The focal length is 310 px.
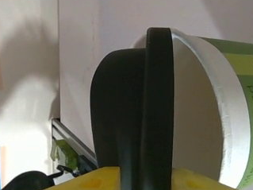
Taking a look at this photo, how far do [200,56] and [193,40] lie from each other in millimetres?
10

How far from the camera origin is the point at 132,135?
0.319 feet

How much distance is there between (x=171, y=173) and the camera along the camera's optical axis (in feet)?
0.284

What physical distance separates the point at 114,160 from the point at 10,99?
678mm

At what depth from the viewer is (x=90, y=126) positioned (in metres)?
0.548

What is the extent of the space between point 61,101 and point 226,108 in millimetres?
620

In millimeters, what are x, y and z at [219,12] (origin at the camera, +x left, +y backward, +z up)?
(-77, -250, 68)

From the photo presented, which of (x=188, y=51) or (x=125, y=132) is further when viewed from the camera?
(x=188, y=51)

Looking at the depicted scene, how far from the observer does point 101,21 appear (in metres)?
0.470

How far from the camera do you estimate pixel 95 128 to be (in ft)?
0.349

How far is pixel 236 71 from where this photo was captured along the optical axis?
0.390 ft

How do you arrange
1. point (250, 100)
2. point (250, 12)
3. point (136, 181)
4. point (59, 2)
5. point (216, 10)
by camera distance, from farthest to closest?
point (59, 2)
point (216, 10)
point (250, 12)
point (250, 100)
point (136, 181)

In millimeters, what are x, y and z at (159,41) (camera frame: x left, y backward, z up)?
(-11, -100, 17)

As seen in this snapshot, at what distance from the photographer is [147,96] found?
0.296 feet

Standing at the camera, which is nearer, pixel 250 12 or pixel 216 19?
pixel 250 12

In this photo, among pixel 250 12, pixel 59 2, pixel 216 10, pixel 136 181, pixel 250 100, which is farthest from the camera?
pixel 59 2

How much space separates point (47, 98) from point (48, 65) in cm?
7.9

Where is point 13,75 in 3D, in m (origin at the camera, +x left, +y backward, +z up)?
(0.256, -0.720, 0.044)

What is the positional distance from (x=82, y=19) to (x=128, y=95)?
18.61 inches

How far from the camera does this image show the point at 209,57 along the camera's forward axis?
0.116m

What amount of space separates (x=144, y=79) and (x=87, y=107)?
0.467 meters

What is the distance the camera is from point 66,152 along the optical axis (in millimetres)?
631

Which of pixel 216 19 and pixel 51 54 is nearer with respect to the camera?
pixel 216 19
